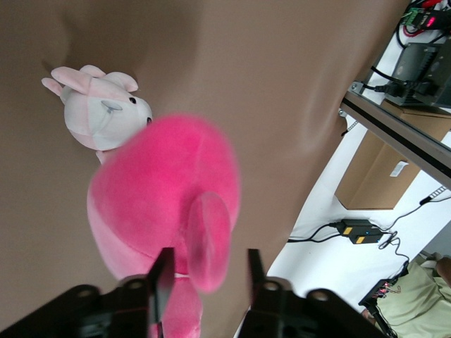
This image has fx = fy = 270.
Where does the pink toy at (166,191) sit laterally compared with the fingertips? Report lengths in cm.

Left 3.2cm

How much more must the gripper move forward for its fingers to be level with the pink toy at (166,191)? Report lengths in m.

0.028m

